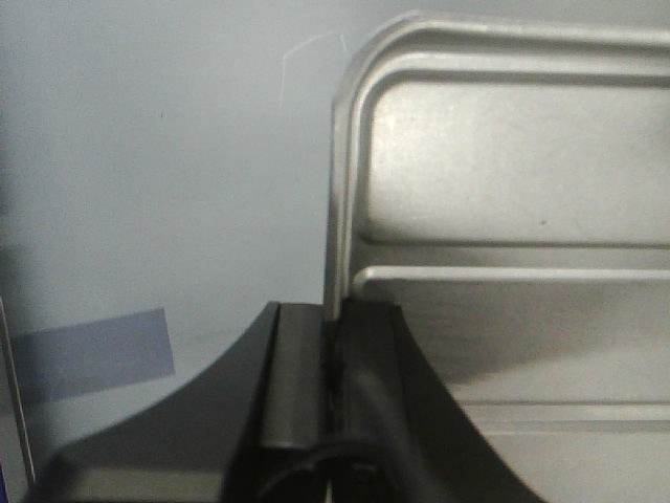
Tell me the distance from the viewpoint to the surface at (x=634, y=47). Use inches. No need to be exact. The distance between the lens and the surface at (x=634, y=47) is 4 inches.
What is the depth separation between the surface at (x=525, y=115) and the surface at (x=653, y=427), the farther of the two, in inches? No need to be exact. The depth of the surface at (x=653, y=427) minus the depth of the surface at (x=525, y=115) comes out to 1 inch.
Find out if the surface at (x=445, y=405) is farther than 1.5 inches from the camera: Yes.
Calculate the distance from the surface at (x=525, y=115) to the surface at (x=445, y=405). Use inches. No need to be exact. A string stretched from the surface at (x=525, y=115) to the surface at (x=445, y=405) would measure 3 inches.
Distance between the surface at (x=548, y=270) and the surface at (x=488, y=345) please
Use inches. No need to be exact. In the real scene, the surface at (x=548, y=270) and the surface at (x=488, y=345) are separated by 1 inch, point to point.
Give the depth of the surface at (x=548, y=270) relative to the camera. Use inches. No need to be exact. The range from the camera to the surface at (x=548, y=270) is 5 inches.
